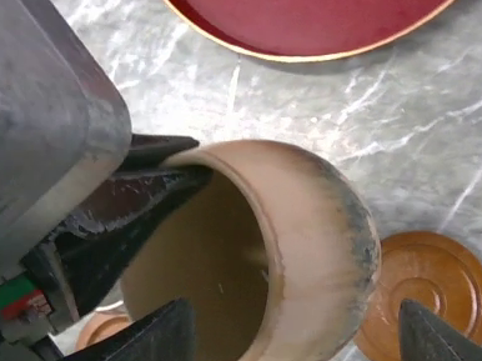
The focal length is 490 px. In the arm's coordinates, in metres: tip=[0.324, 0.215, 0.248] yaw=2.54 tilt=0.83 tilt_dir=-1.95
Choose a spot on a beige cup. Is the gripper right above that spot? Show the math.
Beige cup: at (271, 252)
Where the gripper would land: (309, 298)
Gap right in the image ~ -0.010 m
Gap up in the image ~ 0.016 m
Image right, in the arm's axes = (cos(yaw), sin(yaw)) = (cos(2.54), sin(2.54)) = (-0.824, 0.566)
Image up, in the arm's axes = (-sin(yaw), cos(yaw)) = (-0.566, -0.824)
Move = gap right * image right + gap up * image up = -0.010 * (-0.824, 0.566) + 0.016 * (-0.566, -0.824) = (-0.001, -0.019) m
Goal = tip + move = (0.324, 0.215) + (-0.001, -0.019) = (0.323, 0.196) m
Length of the move = sqrt((-0.001)**2 + (-0.019)**2) = 0.019 m
Lined up (within 0.02 m)? 0.019 < 0.02, so yes
